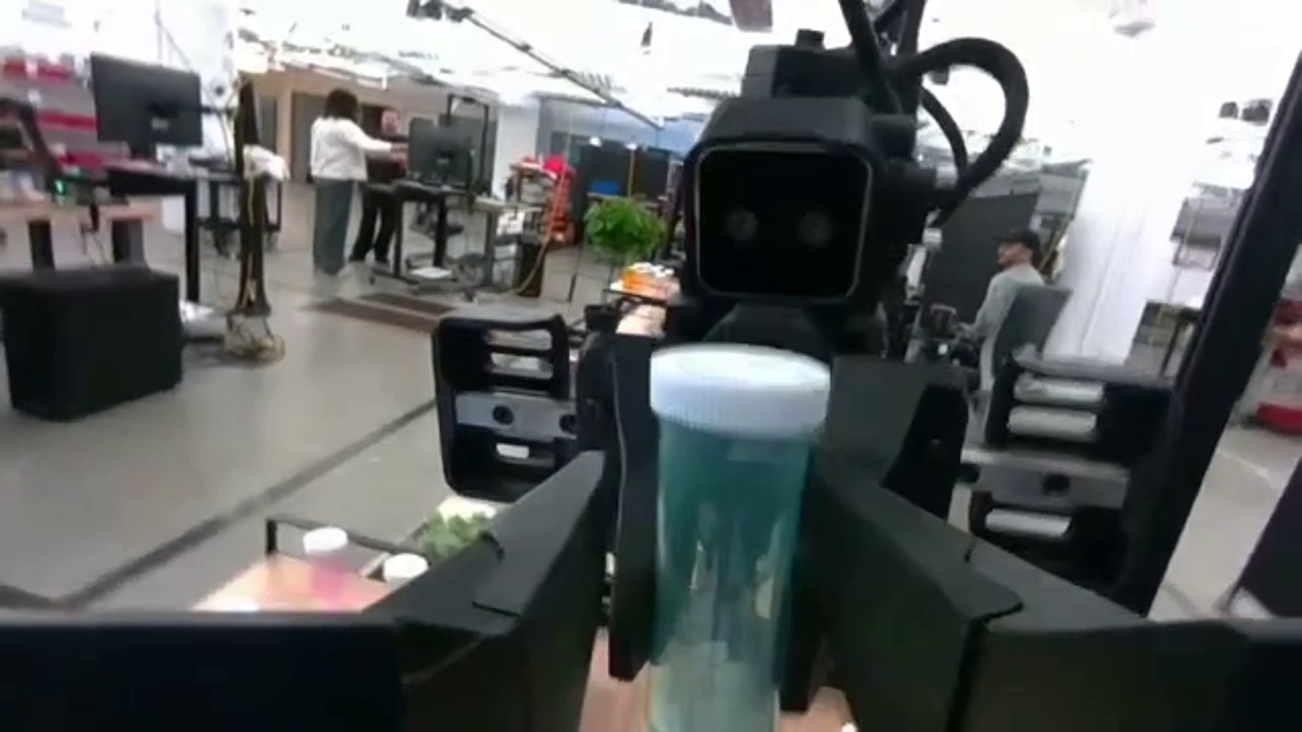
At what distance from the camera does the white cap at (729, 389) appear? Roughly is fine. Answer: 9 cm
